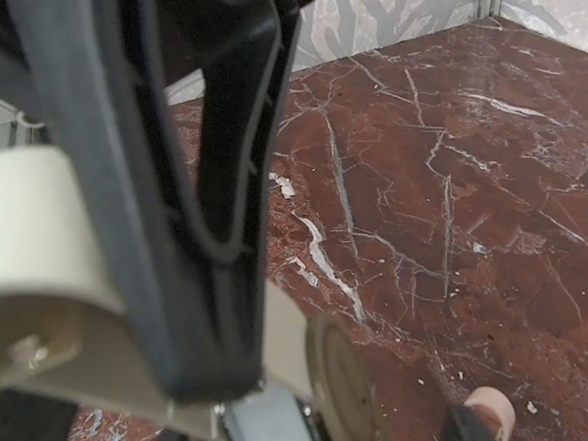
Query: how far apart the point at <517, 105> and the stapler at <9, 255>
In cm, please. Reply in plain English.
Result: About 57.8 centimetres apart.
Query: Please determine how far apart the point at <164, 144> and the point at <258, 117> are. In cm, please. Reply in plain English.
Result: Approximately 2.7 centimetres.
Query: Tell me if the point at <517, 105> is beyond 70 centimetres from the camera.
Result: no
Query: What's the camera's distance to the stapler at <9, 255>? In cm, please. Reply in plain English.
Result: I'd say 4.5 centimetres.
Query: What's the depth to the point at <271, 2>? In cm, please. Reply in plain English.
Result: It's about 8.5 centimetres away.
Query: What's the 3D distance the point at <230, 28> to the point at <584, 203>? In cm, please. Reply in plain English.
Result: Roughly 41.6 centimetres in a straight line.
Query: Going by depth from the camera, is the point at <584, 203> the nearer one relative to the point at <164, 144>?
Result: no
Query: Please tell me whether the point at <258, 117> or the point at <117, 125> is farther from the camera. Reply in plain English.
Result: Looks like the point at <258, 117>.
